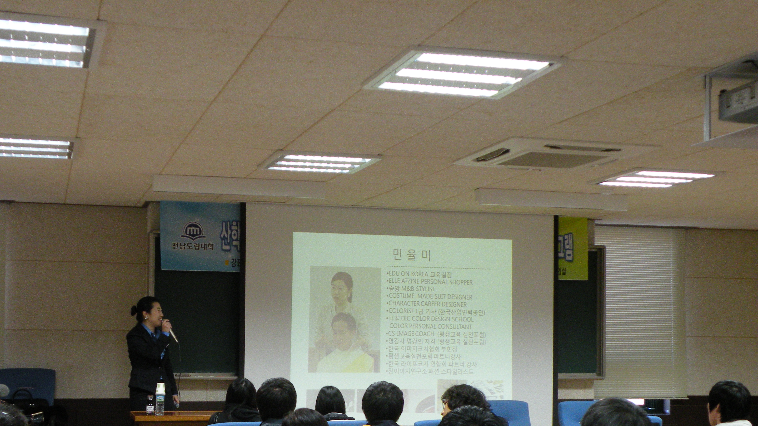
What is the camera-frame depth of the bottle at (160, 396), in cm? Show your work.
Edge pixels: (160, 381), (159, 415)
Physical span parallel to the image plane: about 23.9 cm
Apparent span = sqrt((160 - 159)^2 + (415 - 381)^2) = 34 px
Focal length: about 1050 px
Depth = focal length * physical span / apparent span = 1050 * 23.9 / 34 = 738.1 cm
